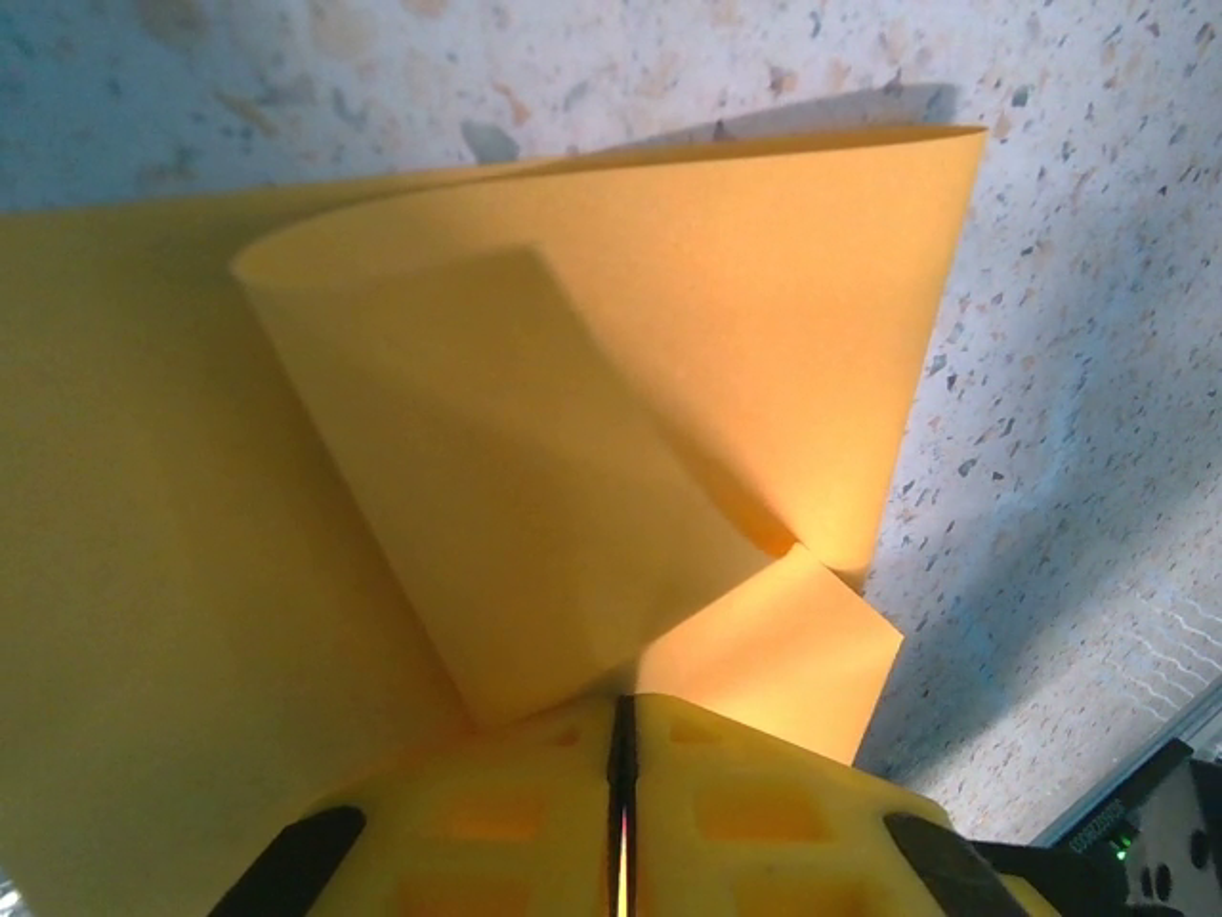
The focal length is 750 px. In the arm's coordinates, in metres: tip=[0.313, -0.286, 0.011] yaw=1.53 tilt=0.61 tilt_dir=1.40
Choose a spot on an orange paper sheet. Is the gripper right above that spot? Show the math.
Orange paper sheet: at (596, 383)
Going straight down, the gripper lands at: (614, 723)
Error right in the image ≈ -0.003 m
Error up in the image ≈ 0.049 m
Image right, in the arm's axes = (cos(yaw), sin(yaw)) = (cos(1.53), sin(1.53)) = (0.041, 0.999)
Image up, in the arm's axes = (-sin(yaw), cos(yaw)) = (-0.999, 0.041)
Move = error right × image right + error up × image up = -0.003 × (0.041, 0.999) + 0.049 × (-0.999, 0.041) = (-0.049, -0.001) m
New position = tip + move = (0.313, -0.286) + (-0.049, -0.001) = (0.264, -0.287) m
Distance to move = √((-0.049)² + (-0.001)²) = 0.049 m
Lined up (within 0.02 m)? 0.049 ≥ 0.02, so no
